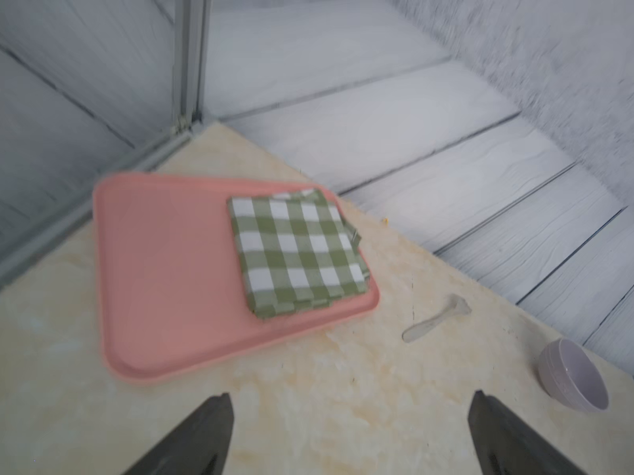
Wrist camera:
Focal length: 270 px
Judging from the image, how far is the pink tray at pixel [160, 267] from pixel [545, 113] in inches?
approx 25.4 inches
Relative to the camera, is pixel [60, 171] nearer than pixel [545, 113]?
Yes
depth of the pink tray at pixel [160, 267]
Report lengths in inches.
The depth is 11.6 inches.
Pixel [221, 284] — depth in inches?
Approximately 12.2 inches.
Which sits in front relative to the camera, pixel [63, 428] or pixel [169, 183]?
Going with pixel [63, 428].
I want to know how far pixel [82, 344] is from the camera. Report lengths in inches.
Close to 9.4 inches.
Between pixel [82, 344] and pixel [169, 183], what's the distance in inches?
Roughly 7.4 inches.
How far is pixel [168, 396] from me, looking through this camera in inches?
Estimated at 9.4 inches.
